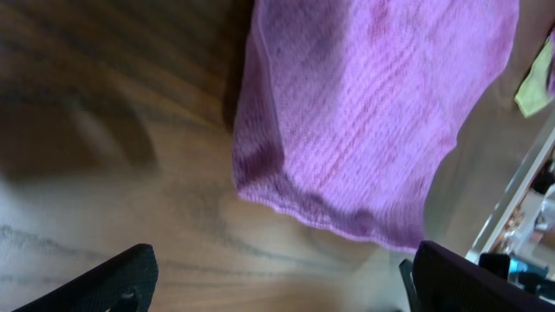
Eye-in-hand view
- The cloth at (370, 72): nearer than 200 mm to the end effector's fingertips?
- Yes
